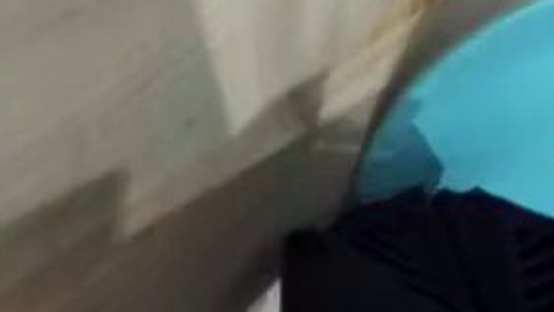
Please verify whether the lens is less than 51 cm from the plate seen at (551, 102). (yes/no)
Yes.
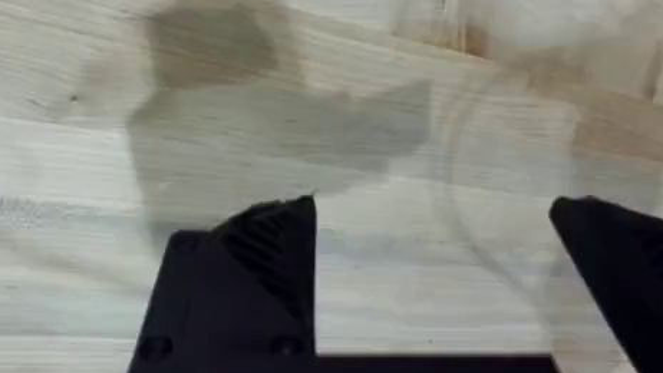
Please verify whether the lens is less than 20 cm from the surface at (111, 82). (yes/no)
No.
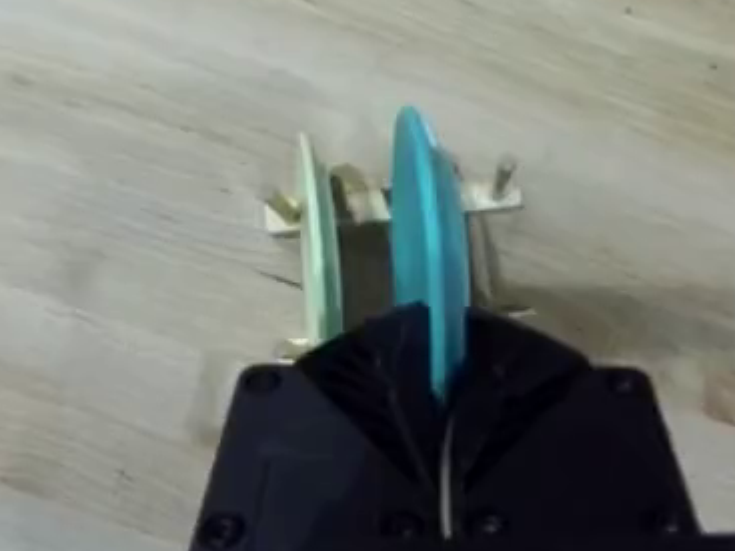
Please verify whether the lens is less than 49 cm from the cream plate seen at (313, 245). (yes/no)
Yes.
